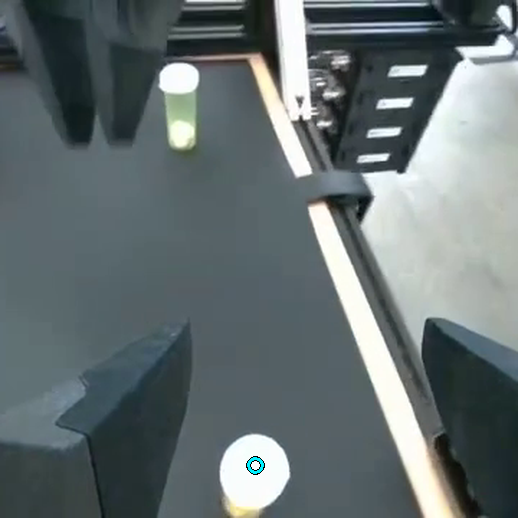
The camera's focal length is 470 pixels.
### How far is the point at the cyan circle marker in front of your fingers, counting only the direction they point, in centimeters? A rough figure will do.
5

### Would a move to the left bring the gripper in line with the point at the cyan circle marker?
yes

